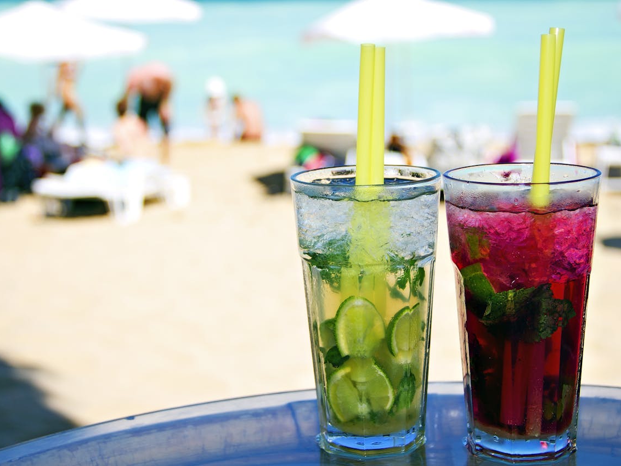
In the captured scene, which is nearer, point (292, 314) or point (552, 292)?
point (552, 292)

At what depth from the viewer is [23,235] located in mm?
8355

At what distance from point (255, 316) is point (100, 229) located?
3.62 meters

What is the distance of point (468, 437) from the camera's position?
3.80 feet

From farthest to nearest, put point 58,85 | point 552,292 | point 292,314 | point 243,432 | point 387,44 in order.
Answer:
point 58,85
point 387,44
point 292,314
point 243,432
point 552,292

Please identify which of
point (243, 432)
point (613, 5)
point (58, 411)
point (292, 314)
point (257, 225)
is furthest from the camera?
point (613, 5)

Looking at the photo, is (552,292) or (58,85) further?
(58,85)

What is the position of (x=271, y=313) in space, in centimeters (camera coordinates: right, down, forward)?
(-29, 61, 567)

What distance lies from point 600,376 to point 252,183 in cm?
683

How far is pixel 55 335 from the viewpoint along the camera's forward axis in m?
5.30

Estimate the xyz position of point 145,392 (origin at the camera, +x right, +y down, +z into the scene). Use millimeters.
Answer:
(-952, 918, 4347)

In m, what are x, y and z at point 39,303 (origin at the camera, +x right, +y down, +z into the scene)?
(-2.16, 0.56, 6.00)

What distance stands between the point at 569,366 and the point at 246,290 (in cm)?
525

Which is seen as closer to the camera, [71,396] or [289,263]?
[71,396]

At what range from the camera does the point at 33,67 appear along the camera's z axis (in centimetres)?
3592

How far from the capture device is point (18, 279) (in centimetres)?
668

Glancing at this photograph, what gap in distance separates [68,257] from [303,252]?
6.68 metres

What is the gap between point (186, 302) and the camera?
5.99 metres

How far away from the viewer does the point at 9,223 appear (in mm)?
8865

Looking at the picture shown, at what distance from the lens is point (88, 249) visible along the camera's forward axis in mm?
7735

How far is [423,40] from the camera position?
31.7 ft

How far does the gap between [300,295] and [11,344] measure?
2.21m

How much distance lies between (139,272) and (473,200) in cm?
609
